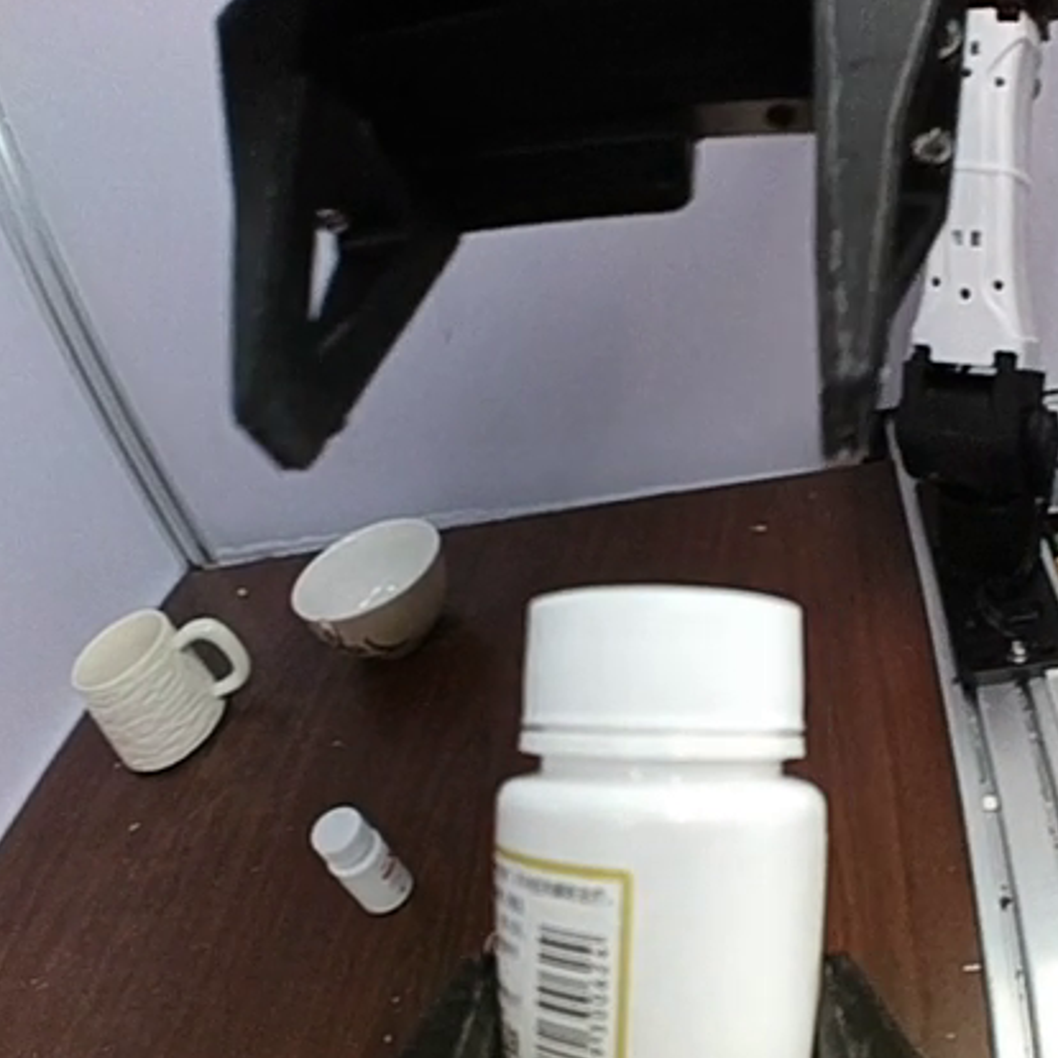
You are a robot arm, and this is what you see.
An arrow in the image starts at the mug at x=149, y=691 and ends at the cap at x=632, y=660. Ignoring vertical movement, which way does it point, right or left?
Right
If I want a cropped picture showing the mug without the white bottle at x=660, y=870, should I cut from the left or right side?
Right
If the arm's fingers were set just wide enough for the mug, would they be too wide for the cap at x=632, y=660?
Yes
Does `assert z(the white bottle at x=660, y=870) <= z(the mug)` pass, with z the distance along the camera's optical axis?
Yes
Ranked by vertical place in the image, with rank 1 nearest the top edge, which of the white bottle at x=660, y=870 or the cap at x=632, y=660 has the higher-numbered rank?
The white bottle
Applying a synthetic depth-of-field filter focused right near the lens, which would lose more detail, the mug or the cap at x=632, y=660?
The mug
